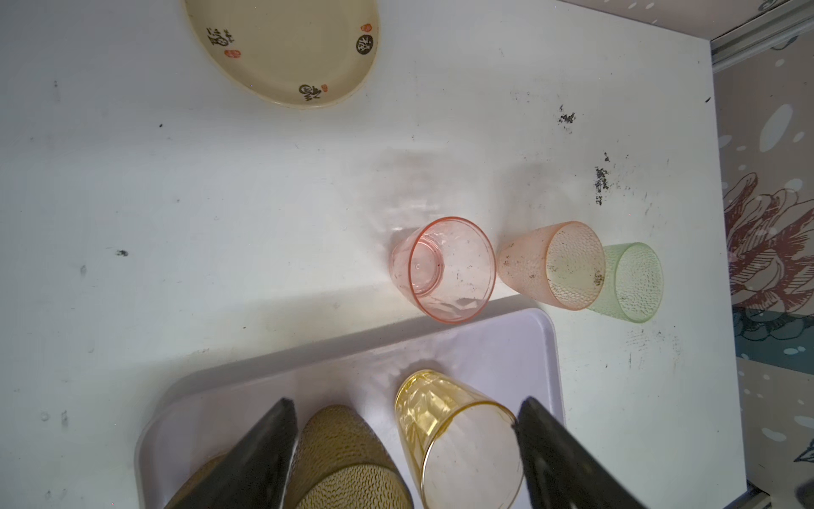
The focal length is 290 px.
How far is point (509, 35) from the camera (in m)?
0.33
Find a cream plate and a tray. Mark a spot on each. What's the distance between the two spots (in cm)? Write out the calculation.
Cream plate: pixel (295, 50), depth ≈ 24.8 cm
Tray: pixel (498, 354), depth ≈ 31.1 cm
Difference across the image ≈ 33.3 cm
Depth difference = 31.1 − 24.8 = 6.3 cm
Total distance = √(difference across the image² + depth difference²) = √(33.3² + 6.3²) = 33.9 cm
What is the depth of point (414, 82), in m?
0.29
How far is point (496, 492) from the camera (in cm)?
21.5
